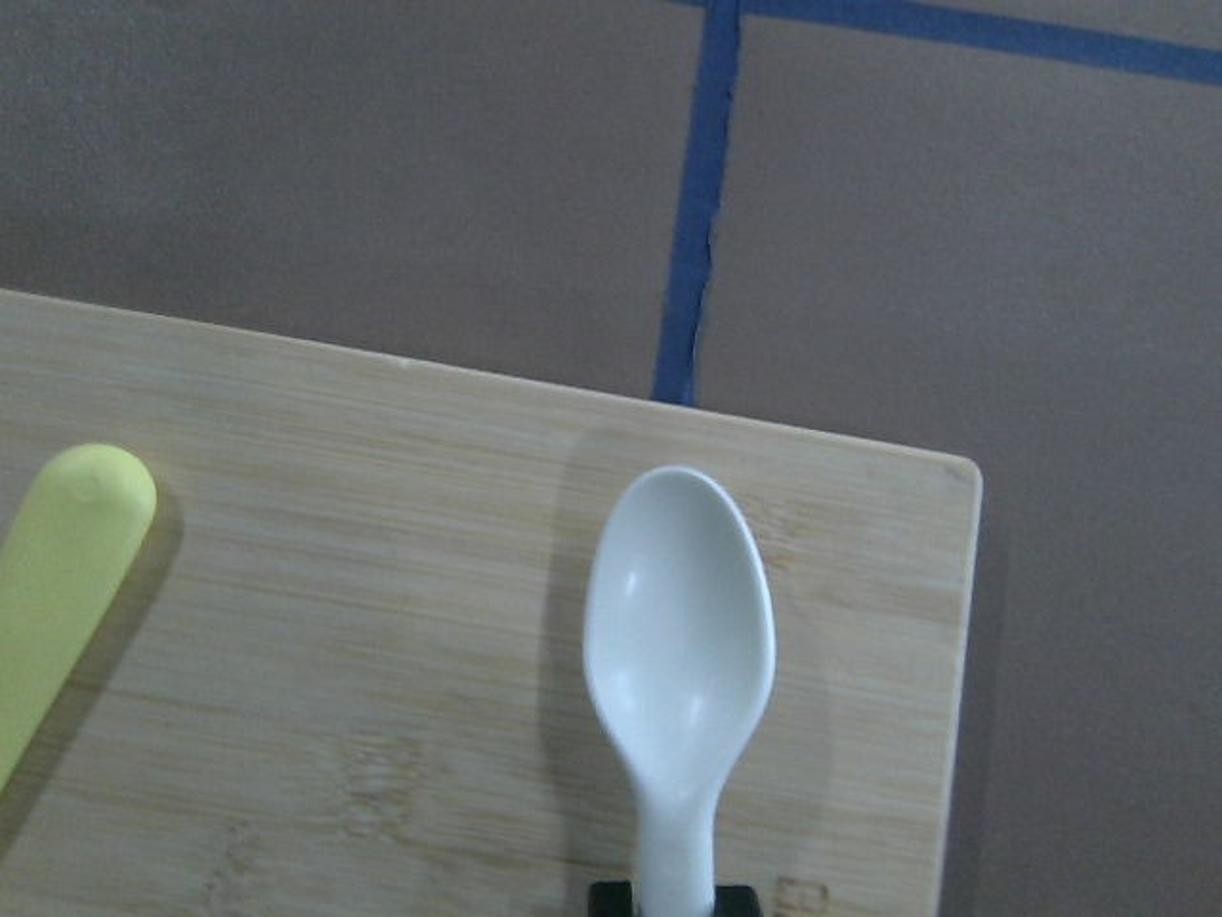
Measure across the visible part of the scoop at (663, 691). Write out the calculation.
Physical size ≈ 3.2 cm
Edge pixels: (589, 691), (770, 691)
Apparent size = 770 − 589 = 181 px
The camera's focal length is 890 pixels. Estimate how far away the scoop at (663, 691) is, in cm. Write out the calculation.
Distance from the camera = focal length × physical size ÷ apparent size = 890 × 3.2 ÷ 181 = 15.7 cm
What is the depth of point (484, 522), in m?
0.177
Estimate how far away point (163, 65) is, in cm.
20.8
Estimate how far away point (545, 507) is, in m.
0.178
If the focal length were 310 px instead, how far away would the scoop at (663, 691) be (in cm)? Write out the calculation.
Distance from the camera = focal length × physical size ÷ apparent size = 310 × 3.2 ÷ 181 = 5.5 cm
